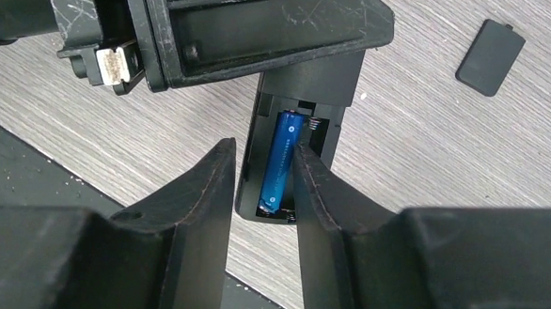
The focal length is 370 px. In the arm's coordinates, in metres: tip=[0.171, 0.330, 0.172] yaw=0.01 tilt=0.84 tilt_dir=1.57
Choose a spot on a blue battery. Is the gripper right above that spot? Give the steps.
Blue battery: at (290, 121)
Spot straight below the gripper: (262, 151)
Error right in the image ≈ 0.010 m
Error up in the image ≈ 0.012 m
Image right, in the arm's axes = (cos(yaw), sin(yaw)) = (cos(0.01), sin(0.01)) = (1.000, 0.010)
Image up, in the arm's axes = (-sin(yaw), cos(yaw)) = (-0.010, 1.000)
Move = error right × image right + error up × image up = 0.010 × (1.000, 0.010) + 0.012 × (-0.010, 1.000) = (0.010, 0.012) m
Target = tip + move = (0.171, 0.330) + (0.010, 0.012) = (0.181, 0.342) m
Length of the move = √(0.010² + 0.012²) = 0.016 m
Lined up (within 0.02 m)? 0.016 < 0.02, so yes
